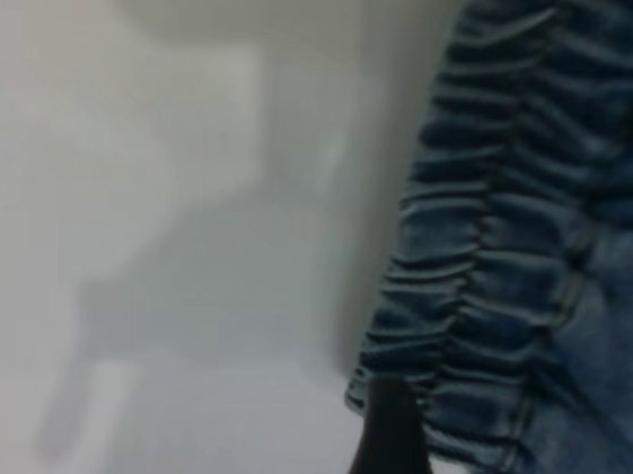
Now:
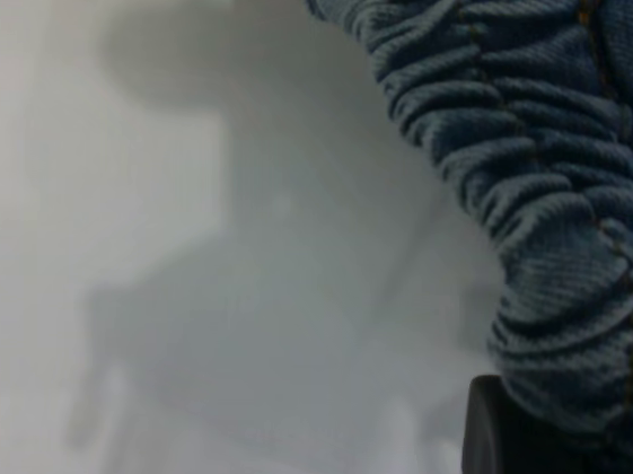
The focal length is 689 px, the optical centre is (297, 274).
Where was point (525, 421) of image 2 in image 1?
on the gripper
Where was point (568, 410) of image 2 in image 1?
on the gripper
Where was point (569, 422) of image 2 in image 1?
on the gripper
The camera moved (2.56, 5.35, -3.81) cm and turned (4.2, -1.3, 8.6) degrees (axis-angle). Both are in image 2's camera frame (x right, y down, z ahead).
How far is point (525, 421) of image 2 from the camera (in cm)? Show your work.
Match in image 1: it moves with the camera, so can't triangulate
Estimated depth ≈ 10.9 cm
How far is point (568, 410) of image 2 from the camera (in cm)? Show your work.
Match in image 1: it moves with the camera, so can't triangulate
Estimated depth ≈ 11.1 cm
